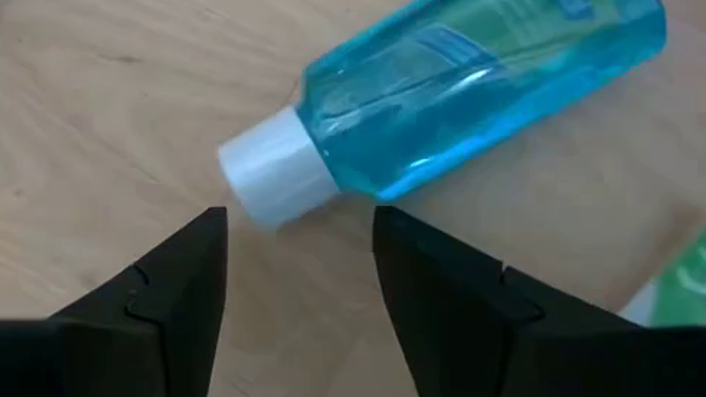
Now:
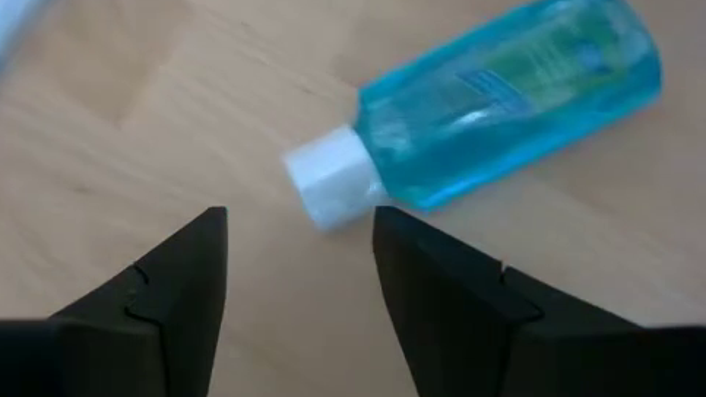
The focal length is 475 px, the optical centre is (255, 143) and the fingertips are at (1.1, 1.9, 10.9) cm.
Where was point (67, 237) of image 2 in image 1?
[113, 112]
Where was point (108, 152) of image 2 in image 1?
[159, 17]
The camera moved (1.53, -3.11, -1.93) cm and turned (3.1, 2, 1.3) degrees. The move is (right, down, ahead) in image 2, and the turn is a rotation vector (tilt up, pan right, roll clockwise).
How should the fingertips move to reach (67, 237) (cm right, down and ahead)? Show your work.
In image 1: (113, 112)
Lens distortion: small
Without the rotation = (113, 112) rotated by (-3.1, -2, -1.3) degrees = (95, 141)
Disparity in y = 141 - 237 = -96 px
Pixels from centre = 141 - 143 = -2 px
Depth = (focal length × move down - pixels from centre × move ahead) / disparity = (475 × (-3.11) - (-2) × (-1.93)) / (-96) = (-1477.25 - 3.86) / (-96) = -1481.11 / (-96) = 15.4 cm
Right of the camera = (x - centre x) × depth / focal length = (67 - 255) × 15.4 / 475 = -6.1 cm
Down from the camera = (y - centre y) × depth / focal length = (237 - 143) × 15.4 / 475 = 3.0 cm
From the fingertips = (right, down, depth) - fingertips = (-6.1, 3.0, 15.4) - (1.1, 1.9, 10.9) = (-7.2, 1.1, 4.5) cm
Is that point where the fingertips would close? no
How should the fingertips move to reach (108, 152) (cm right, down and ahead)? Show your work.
In image 1: (159, 17)
Lens distortion: small
Without the rotation = (159, 17) rotated by (-3.1, -2, -1.3) degrees = (140, 46)
Disparity in y = 46 - 152 = -106 px
Pixels from centre = 46 - 143 = -97 px
Depth = (focal length × move down - pixels from centre × move ahead) / disparity = (475 × (-3.11) - (-97) × (-1.93)) / (-106) = (-1477.25 - 187.21) / (-106) = -1664.46 / (-106) = 15.7 cm
Right of the camera = (x - centre x) × depth / focal length = (108 - 255) × 15.7 / 475 = -4.9 cm
Down from the camera = (y - centre y) × depth / focal length = (152 - 143) × 15.7 / 475 = 0.3 cm
From the fingertips = (right, down, depth) - fingertips = (-4.9, 0.3, 15.7) - (1.1, 1.9, 10.9) = (-6.0, -1.6, 4.8) cm
Is that point where the fingertips would close? no
